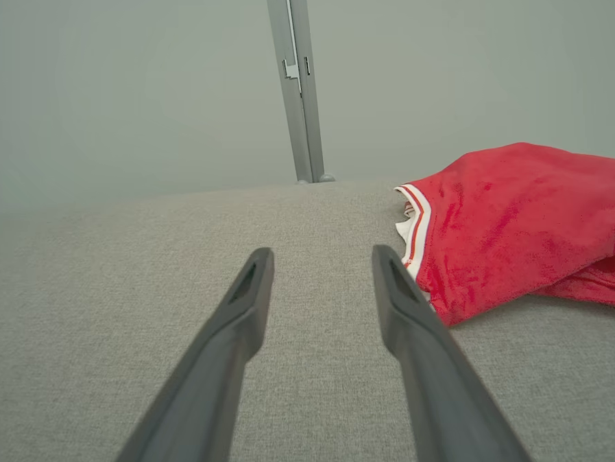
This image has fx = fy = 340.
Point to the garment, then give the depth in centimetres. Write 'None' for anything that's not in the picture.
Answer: <542, 216>, 25 centimeters
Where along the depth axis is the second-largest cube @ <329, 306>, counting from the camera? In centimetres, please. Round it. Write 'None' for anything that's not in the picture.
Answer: None
